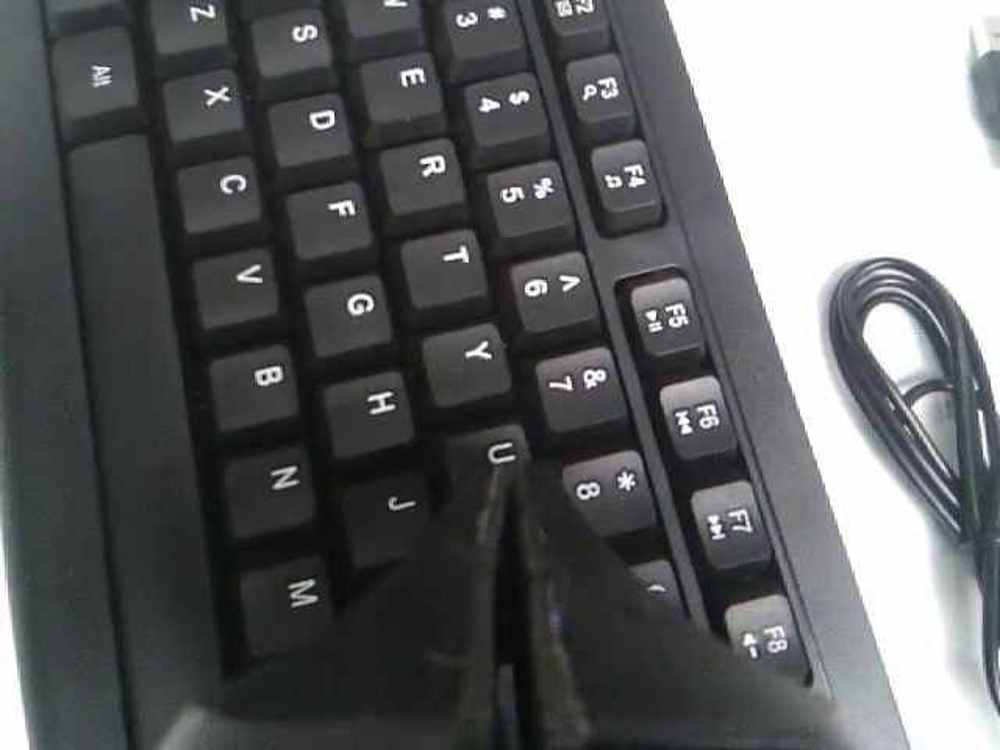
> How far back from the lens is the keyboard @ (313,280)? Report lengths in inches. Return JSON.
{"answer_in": 5.7}
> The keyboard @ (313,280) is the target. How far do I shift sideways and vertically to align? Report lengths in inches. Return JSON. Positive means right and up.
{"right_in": -1.4, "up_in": 1.3}
